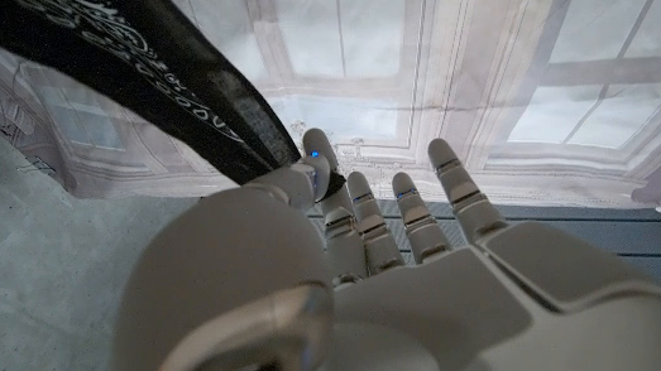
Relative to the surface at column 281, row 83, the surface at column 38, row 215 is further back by 18 in.
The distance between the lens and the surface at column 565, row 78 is 14 in.
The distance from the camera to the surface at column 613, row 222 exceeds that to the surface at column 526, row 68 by 39 in.
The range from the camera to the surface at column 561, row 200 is 21 in.
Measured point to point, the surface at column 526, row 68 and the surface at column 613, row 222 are 63 in apart.
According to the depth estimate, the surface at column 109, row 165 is 25 in from the camera.
